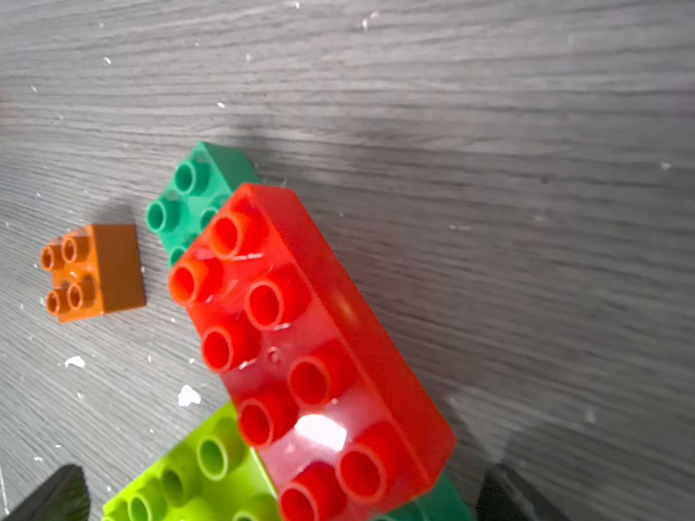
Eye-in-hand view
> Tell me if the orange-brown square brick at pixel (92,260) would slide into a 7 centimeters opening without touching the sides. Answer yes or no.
yes
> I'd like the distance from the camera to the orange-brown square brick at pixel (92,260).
15.9 centimeters
